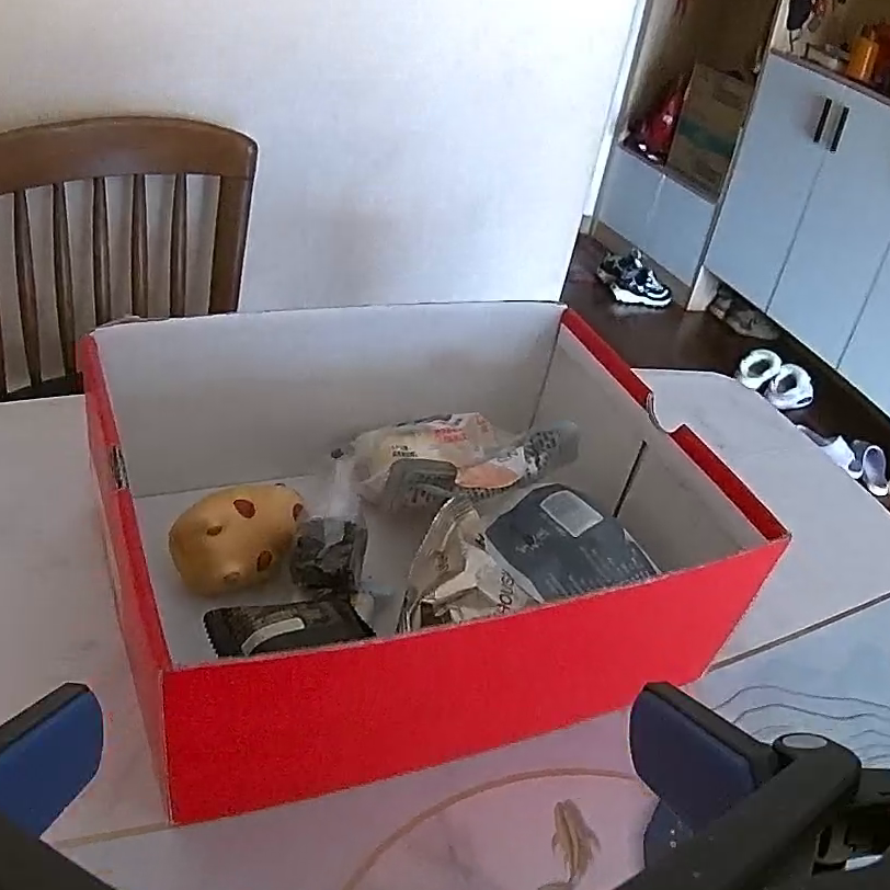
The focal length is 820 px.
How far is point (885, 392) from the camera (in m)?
1.97
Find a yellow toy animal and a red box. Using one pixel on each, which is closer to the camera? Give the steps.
Yellow toy animal: pixel (232, 538), depth ~ 37.2 cm
Red box: pixel (196, 404), depth ~ 42.0 cm
Compare the depths: 37.2 < 42.0
Answer: yellow toy animal
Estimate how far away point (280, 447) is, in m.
0.46
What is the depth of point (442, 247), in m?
1.28
